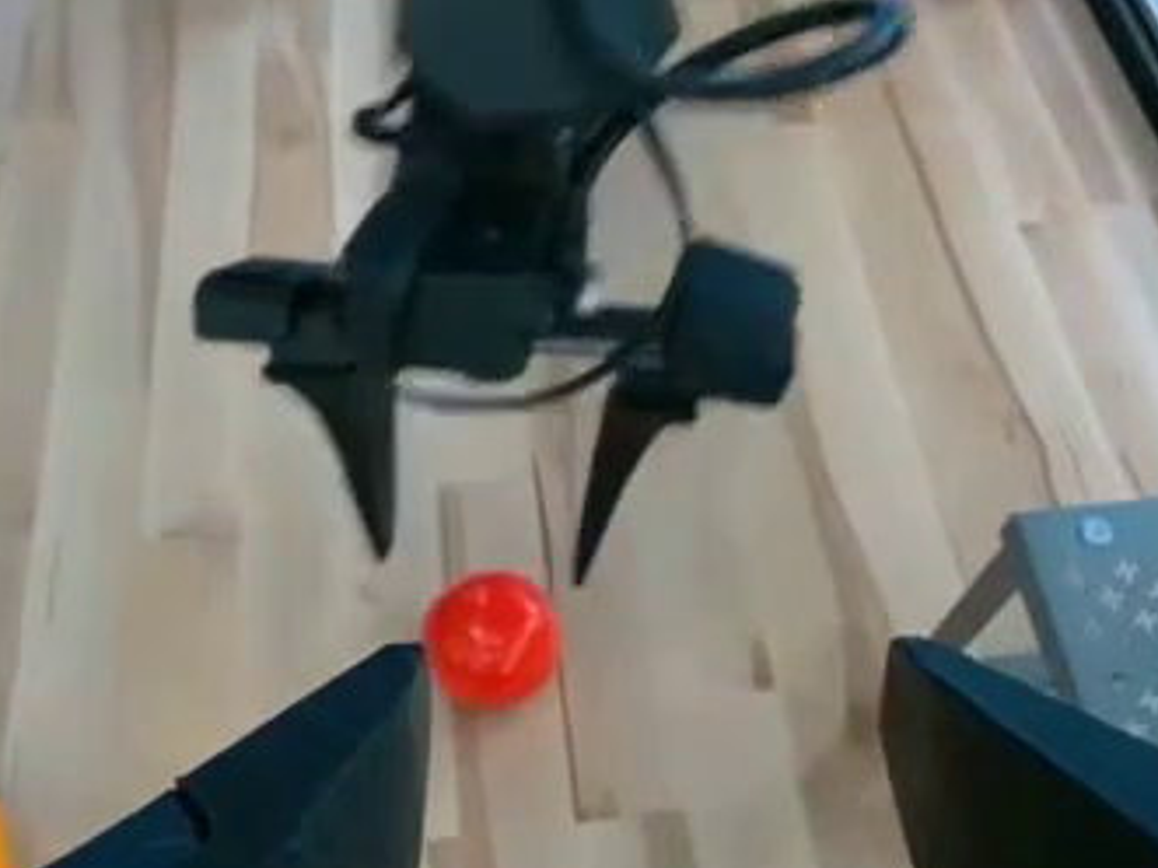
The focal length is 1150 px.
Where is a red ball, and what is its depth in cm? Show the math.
Pixel: (491, 621)
Endpoints: (465, 583), (523, 699)
Apparent size = √((523 - 465)² + (699 - 583)²) = 130 px
Physical size ≈ 4.9 cm
Distance from the camera = focal length × physical size / apparent size = 1150 × 4.9 / 130 = 43.3 cm
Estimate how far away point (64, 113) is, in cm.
62.4
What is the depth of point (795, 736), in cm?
45.4
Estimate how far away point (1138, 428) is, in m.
0.527
